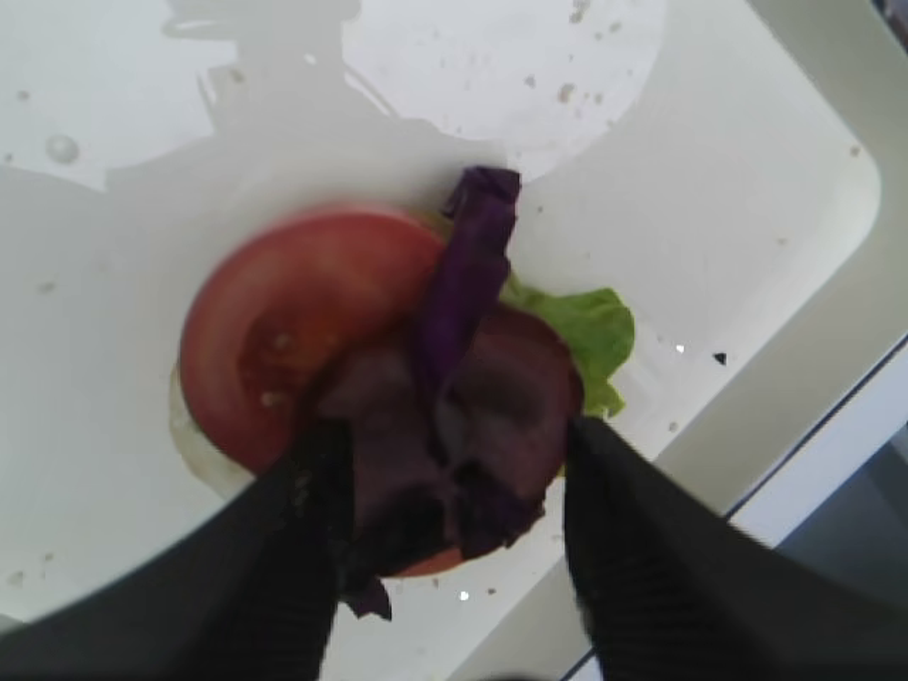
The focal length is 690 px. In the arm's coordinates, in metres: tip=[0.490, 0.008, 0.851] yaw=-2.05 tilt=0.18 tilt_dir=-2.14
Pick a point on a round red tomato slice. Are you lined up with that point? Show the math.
Round red tomato slice: at (329, 280)
Where the gripper would land: (446, 423)
Offset right in the image ≈ -0.020 m
Offset up in the image ≈ 0.027 m
Image right, in the arm's axes = (cos(yaw), sin(yaw)) = (cos(-2.05), sin(-2.05)) = (-0.461, -0.887)
Image up, in the arm's axes = (-sin(yaw), cos(yaw)) = (0.887, -0.461)
Move = offset right · image right + offset up · image up = -0.020 · (-0.461, -0.887) + 0.027 · (0.887, -0.461) = (0.033, 0.005) m
Goal = tip + move = (0.490, 0.008) + (0.033, 0.005) = (0.523, 0.013) m
Distance to move = √(0.033² + 0.005²) = 0.033 m
Lined up (within 0.02 m)? 0.033 ≥ 0.02, so no
